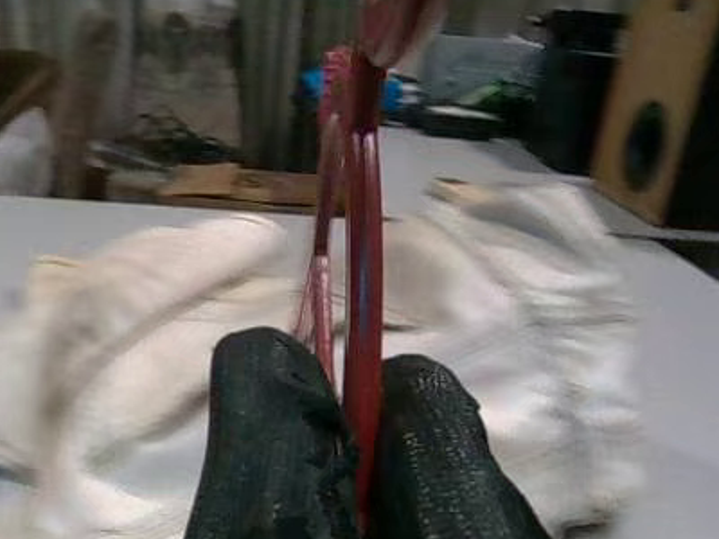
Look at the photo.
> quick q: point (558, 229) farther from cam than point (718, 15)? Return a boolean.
false
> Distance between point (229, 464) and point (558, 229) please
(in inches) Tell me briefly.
12.9 inches
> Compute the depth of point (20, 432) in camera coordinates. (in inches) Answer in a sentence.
The depth is 10.9 inches.
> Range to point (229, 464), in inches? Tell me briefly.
Roughly 2.6 inches.
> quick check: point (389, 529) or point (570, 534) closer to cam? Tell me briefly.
Point (389, 529), by the look of it.
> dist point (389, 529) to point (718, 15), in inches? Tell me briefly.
Straight line: 37.6 inches.
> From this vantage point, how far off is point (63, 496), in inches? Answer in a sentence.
The depth is 10.8 inches.
